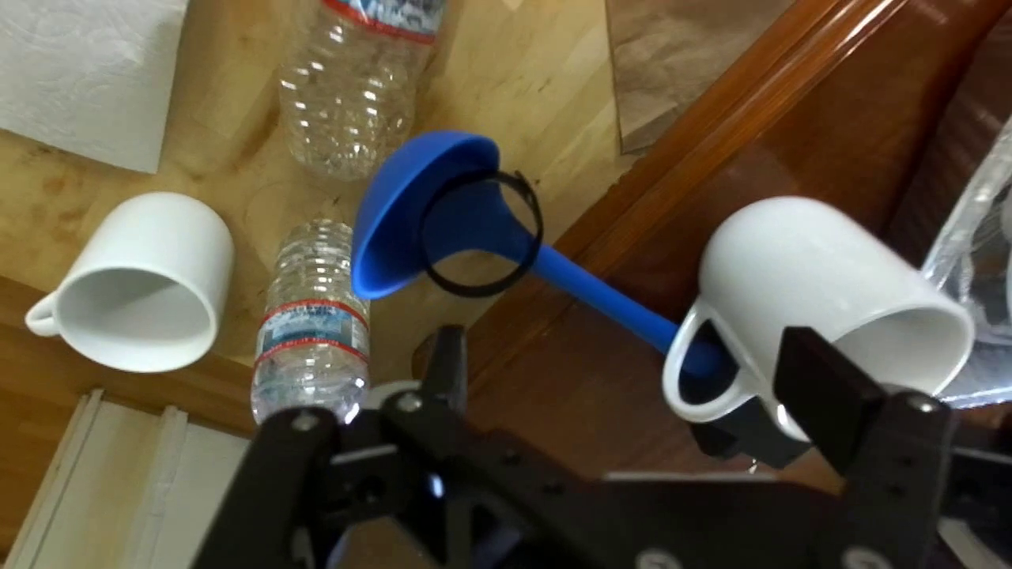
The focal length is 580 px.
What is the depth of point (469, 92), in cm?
39.0
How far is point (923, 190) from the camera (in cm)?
29.0
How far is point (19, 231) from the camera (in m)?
0.39
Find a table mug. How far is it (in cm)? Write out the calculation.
Pixel: (135, 305)
Opposite edges: (94, 360), (215, 213)
Size in pixels = sqrt((215 - 94)^2 + (360 - 213)^2) = 190 px
Real size ≈ 11.4 cm
Distance = focal length * real size / size in pixels = 580 * 11.4 / 190 = 34.8 cm
